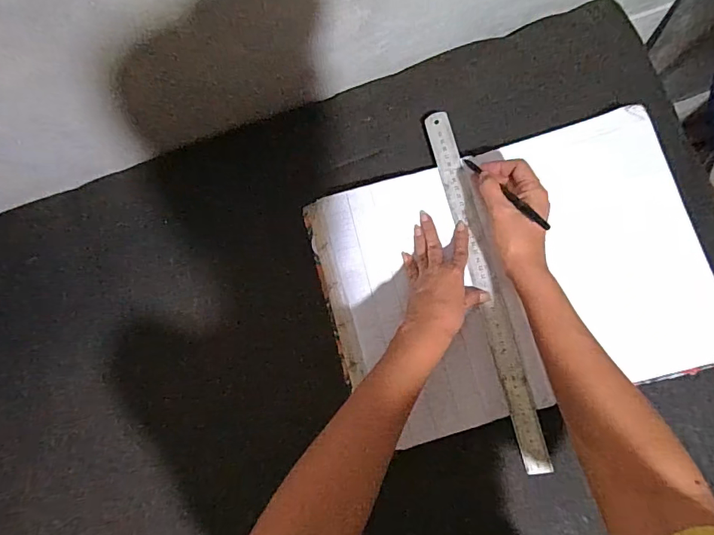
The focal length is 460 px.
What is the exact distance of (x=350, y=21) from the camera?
0.495 m

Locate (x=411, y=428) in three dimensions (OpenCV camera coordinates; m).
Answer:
(0.061, 0.179, 0.501)

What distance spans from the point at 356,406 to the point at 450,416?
186 millimetres

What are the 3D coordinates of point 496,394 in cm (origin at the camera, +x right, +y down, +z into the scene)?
(16.0, 14.5, 51.2)

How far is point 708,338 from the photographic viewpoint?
48.0 cm

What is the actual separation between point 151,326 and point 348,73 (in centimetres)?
41.9

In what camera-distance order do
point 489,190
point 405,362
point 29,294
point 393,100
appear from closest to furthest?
point 405,362, point 489,190, point 393,100, point 29,294

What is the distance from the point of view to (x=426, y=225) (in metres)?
0.536

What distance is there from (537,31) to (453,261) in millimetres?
334

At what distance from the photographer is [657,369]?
506 mm

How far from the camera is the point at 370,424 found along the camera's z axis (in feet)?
1.154

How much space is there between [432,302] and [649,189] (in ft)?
0.982

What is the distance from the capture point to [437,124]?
21.70 inches

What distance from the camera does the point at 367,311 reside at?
530 millimetres

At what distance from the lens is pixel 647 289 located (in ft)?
1.716

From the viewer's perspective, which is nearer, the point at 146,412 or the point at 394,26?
the point at 394,26

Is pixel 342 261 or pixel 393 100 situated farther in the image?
pixel 393 100

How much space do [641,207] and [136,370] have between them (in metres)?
0.661

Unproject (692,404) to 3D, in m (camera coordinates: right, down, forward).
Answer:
(0.366, 0.150, 0.482)

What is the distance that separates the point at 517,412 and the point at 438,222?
0.236 metres

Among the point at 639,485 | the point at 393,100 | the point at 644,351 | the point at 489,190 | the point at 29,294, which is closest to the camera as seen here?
the point at 639,485

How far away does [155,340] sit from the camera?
62.2 cm

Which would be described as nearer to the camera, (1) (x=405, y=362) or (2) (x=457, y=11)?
(1) (x=405, y=362)
